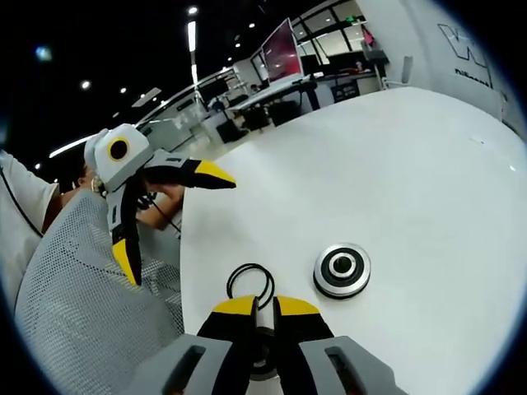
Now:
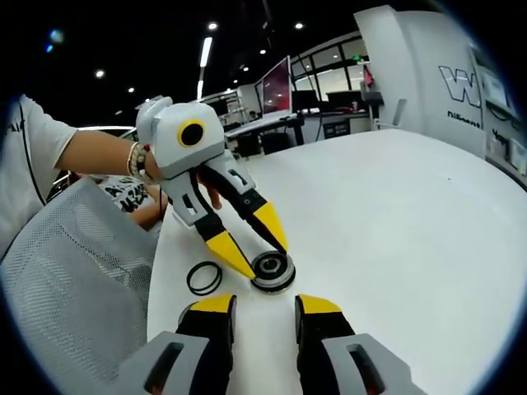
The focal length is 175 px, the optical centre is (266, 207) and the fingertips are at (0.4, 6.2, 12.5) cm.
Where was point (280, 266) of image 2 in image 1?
[355, 264]
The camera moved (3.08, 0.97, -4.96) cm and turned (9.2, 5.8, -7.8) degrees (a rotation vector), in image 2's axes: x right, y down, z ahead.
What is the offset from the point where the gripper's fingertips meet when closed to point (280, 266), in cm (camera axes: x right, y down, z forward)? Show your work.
In image 1: (355, 264)
Lens distortion: too large to triangulate
Depth by eye ≈ 14.9 cm
Right of the camera ≈ 1.3 cm
Down from the camera ≈ 5.2 cm
From the fingertips = (right, down, depth) - fingertips = (1.3, 5.2, 14.9) - (0.4, 6.2, 12.5) = (0.9, -1.0, 2.4) cm
Between the fingers? no
